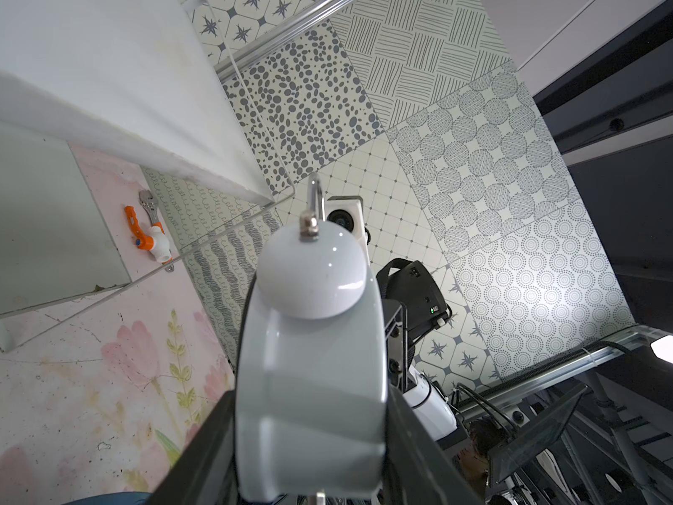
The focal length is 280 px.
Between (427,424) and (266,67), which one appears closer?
(427,424)

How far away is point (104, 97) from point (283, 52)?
81.7 centimetres

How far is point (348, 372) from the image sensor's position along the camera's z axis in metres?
0.084

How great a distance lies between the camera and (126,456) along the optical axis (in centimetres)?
36.0

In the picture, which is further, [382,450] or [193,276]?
[193,276]

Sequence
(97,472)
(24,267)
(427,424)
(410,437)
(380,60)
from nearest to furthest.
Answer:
(410,437), (24,267), (97,472), (427,424), (380,60)

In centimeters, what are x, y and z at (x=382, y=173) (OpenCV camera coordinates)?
(11.4, -19.1, 73.9)

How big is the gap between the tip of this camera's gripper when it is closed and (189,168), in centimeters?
10.0

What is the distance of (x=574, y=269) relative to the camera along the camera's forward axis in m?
0.754

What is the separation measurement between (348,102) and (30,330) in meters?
0.739

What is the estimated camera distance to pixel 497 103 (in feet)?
2.383

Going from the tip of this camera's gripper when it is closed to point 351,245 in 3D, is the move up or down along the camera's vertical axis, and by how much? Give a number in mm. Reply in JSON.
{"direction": "up", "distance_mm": 51}

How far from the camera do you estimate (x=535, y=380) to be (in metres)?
0.757

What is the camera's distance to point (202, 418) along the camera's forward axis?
0.527m

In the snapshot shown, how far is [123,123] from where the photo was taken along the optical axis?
7.0 centimetres

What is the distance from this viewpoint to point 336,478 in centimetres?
8.3

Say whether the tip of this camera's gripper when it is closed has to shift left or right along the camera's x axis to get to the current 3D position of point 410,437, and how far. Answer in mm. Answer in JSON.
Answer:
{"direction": "right", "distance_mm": 28}

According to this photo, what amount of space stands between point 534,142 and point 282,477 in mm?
868

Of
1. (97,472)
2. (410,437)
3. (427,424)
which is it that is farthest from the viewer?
(427,424)

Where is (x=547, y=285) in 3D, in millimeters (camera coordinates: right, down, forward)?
(515, 74, 758)

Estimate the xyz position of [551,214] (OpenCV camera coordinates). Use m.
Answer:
(0.517, -0.088, 0.741)

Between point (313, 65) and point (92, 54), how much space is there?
2.572ft

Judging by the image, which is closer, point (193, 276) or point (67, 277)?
point (67, 277)

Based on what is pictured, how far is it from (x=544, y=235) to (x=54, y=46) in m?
0.891

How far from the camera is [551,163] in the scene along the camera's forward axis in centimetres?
73.1

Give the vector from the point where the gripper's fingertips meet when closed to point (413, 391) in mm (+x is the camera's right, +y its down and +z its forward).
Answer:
(112, 130, 309)

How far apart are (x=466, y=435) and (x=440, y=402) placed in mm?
63
